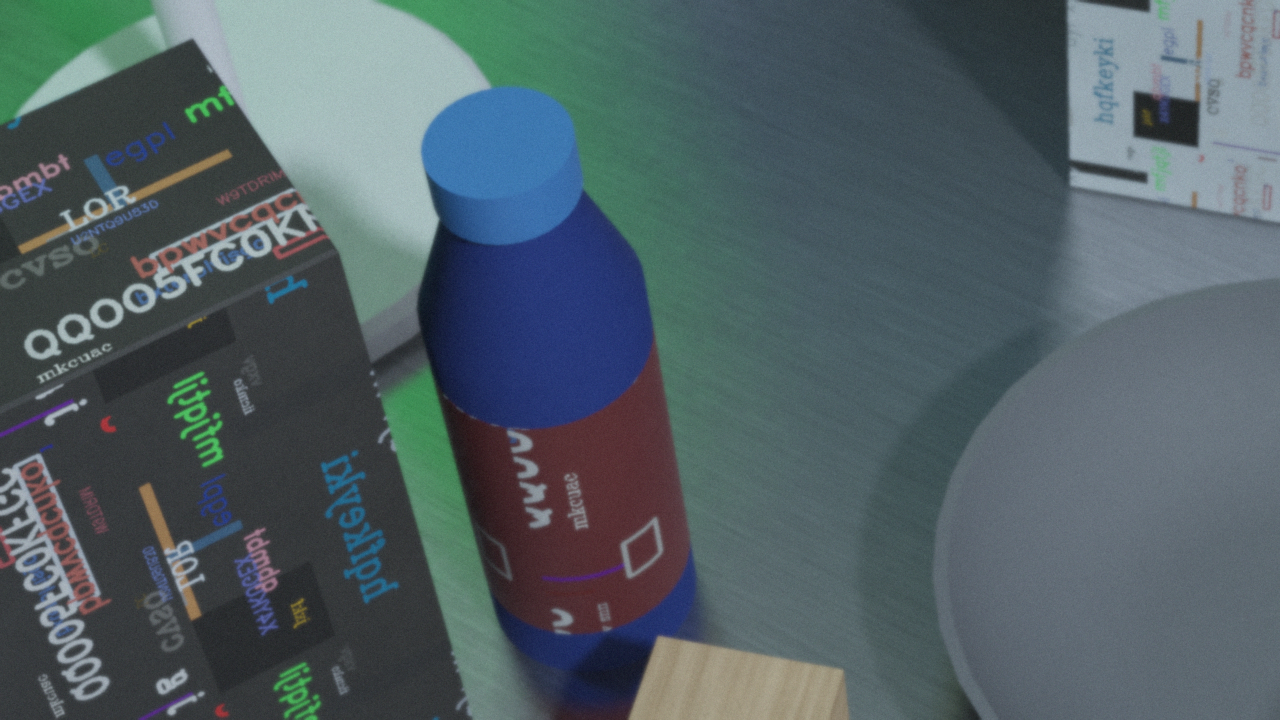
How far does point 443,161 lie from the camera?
0.59 metres

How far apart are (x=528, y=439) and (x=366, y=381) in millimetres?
58

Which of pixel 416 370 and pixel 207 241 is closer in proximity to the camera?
pixel 207 241

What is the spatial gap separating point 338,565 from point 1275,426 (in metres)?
0.22

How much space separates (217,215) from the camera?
55.7cm

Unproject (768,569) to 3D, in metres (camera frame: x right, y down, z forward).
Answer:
(0.029, 0.048, 0.701)

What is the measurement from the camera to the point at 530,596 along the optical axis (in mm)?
670

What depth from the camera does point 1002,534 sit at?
2.212ft

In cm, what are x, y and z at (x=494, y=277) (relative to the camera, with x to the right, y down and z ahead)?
(-2.8, -1.6, 59.9)

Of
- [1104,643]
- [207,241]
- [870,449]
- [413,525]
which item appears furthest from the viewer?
[870,449]

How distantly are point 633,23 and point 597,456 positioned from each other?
0.720 ft

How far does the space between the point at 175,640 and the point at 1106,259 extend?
0.874 feet

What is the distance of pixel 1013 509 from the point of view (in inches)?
26.70

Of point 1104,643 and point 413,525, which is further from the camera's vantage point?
point 1104,643

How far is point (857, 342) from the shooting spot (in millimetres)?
741

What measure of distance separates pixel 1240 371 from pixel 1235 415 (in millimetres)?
10

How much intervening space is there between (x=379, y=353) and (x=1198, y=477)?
0.20m

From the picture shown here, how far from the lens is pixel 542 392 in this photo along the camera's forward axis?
61.3 cm

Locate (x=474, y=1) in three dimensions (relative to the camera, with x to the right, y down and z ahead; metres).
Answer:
(-0.045, -0.098, 0.834)

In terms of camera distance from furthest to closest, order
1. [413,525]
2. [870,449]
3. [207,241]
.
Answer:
[870,449]
[413,525]
[207,241]

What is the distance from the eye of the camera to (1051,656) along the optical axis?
2.178 ft

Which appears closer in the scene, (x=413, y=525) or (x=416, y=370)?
(x=413, y=525)

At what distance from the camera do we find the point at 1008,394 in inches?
26.82
